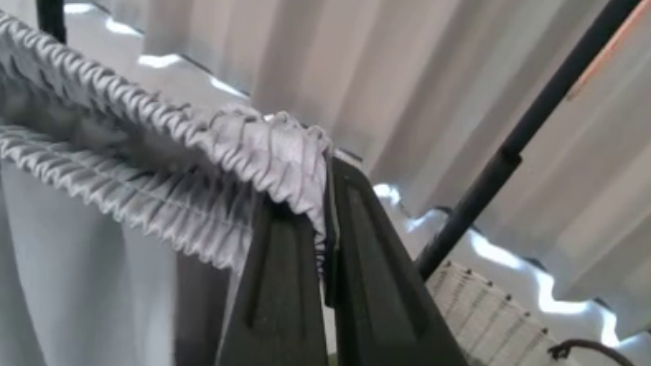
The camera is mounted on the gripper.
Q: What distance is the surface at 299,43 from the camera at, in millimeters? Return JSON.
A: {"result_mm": 1495}
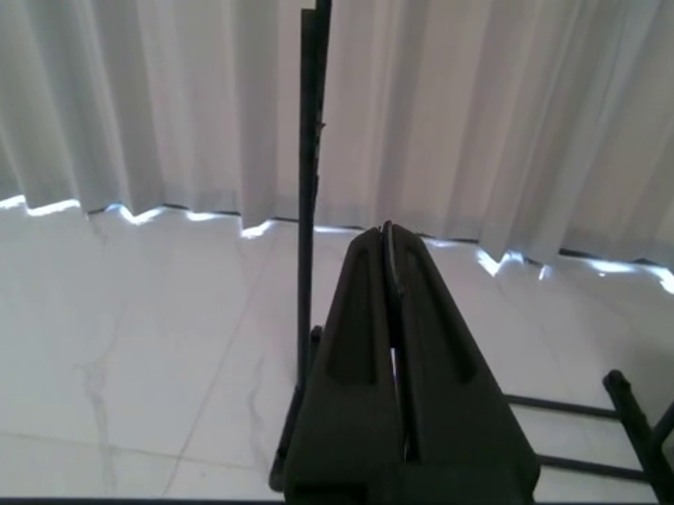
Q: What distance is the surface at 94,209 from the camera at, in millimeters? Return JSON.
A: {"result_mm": 1527}
